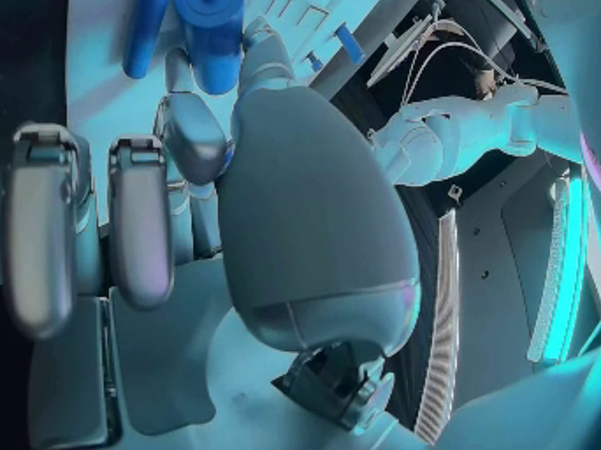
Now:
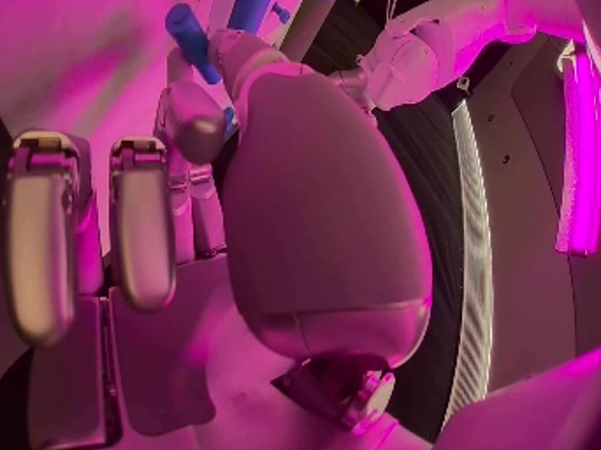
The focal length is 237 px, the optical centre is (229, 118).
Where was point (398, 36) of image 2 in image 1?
[410, 120]
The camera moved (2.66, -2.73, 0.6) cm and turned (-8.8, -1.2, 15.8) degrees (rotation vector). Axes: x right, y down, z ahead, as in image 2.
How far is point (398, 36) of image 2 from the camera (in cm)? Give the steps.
In image 1: (410, 120)
Lens distortion: too large to triangulate
Depth ≈ 31.1 cm
